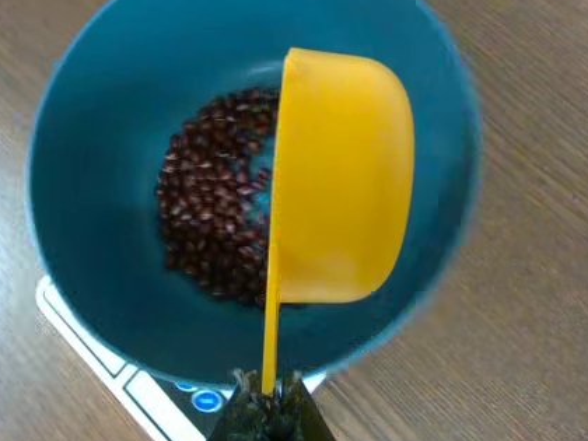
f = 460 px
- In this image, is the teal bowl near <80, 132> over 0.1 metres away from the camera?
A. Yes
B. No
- A. Yes
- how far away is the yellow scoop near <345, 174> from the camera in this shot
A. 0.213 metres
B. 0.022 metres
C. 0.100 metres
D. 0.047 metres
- C. 0.100 metres
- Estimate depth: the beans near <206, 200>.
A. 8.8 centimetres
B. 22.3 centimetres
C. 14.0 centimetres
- B. 22.3 centimetres
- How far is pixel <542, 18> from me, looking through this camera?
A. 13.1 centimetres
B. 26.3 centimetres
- B. 26.3 centimetres
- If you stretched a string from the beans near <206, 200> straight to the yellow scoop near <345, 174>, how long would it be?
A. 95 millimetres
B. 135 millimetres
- B. 135 millimetres
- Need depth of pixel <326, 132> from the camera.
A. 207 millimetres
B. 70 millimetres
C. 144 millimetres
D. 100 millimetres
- D. 100 millimetres
